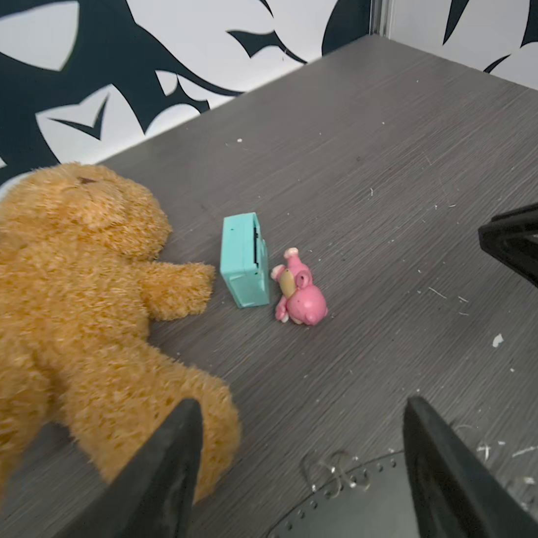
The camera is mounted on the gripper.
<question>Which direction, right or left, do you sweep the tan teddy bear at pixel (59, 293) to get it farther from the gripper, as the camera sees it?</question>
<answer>left</answer>
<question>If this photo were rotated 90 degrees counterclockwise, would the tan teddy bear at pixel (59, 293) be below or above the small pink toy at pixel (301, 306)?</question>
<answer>below</answer>
